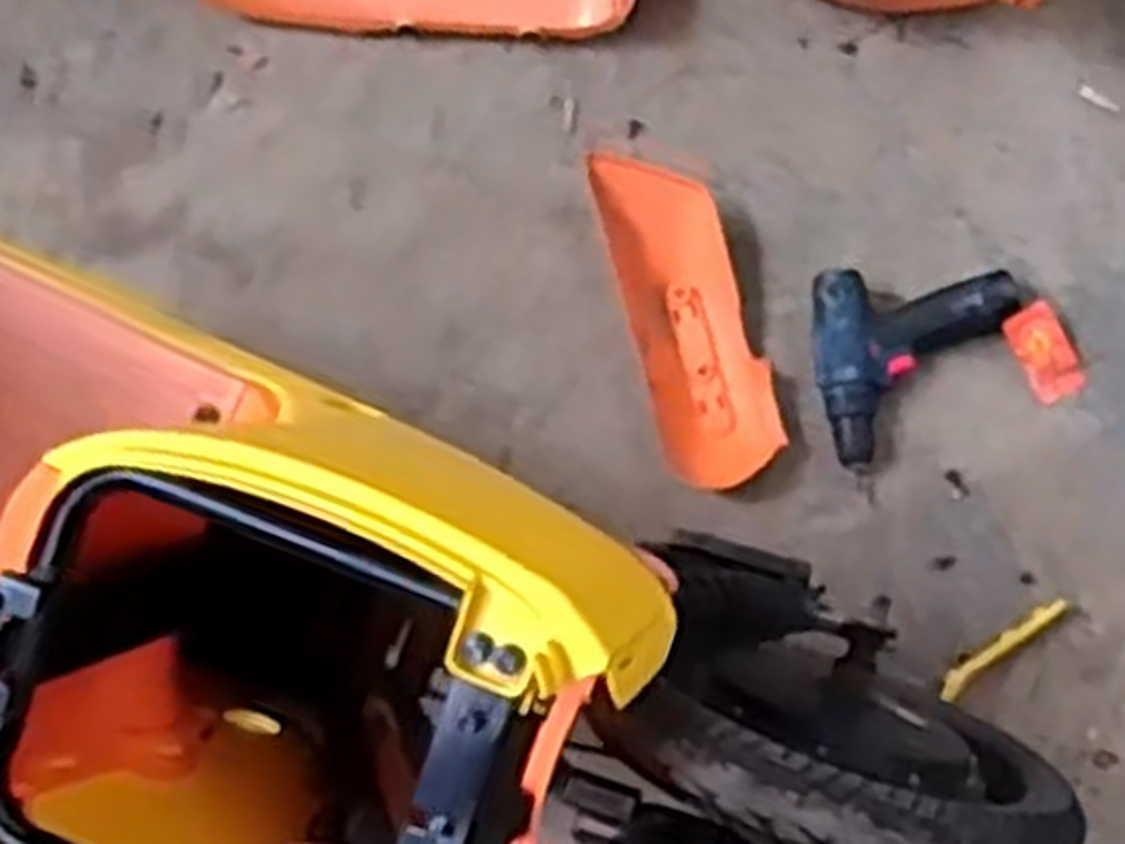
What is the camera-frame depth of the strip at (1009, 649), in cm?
126.8
